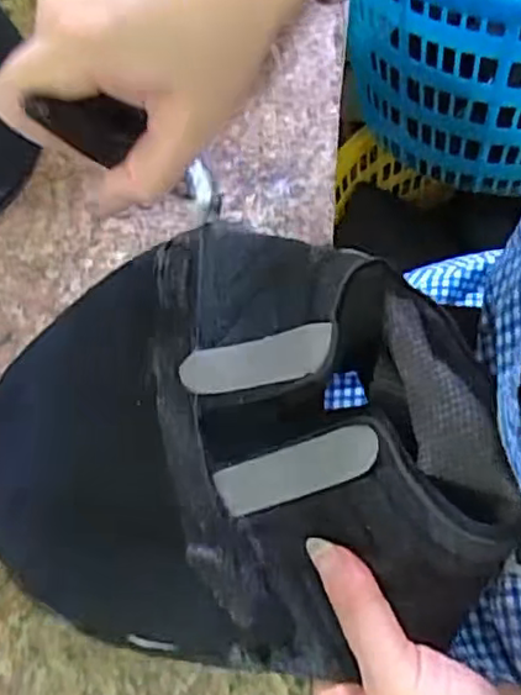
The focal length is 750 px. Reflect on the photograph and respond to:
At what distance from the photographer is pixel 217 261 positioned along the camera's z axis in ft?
1.11

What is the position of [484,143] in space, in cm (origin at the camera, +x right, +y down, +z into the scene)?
(23.3, -21.5, 77.9)

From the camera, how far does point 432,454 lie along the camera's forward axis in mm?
281

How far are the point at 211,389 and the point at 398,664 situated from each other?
127 mm

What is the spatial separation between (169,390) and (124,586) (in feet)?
0.27

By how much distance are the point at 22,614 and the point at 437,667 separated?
0.16 metres

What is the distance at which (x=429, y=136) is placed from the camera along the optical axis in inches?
32.19

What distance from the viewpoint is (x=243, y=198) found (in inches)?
14.77

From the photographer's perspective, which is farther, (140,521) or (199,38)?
(140,521)

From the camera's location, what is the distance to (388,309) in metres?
0.29

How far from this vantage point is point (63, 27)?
238 millimetres

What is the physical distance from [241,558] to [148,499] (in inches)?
1.77

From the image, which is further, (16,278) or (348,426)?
(16,278)

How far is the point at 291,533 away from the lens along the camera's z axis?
1.023 feet

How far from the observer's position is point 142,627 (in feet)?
0.98

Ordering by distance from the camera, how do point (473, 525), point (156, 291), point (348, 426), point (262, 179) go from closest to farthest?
point (473, 525)
point (348, 426)
point (156, 291)
point (262, 179)

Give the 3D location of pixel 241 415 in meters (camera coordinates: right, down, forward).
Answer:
(-0.009, 0.028, 0.323)

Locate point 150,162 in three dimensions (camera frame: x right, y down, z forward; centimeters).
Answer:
(-4.1, -6.9, 27.3)

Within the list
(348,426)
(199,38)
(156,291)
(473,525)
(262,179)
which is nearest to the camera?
(199,38)

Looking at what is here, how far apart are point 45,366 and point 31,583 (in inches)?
3.46

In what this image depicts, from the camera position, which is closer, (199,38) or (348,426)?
(199,38)

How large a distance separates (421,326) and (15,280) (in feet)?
0.65

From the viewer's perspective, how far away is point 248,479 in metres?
0.32
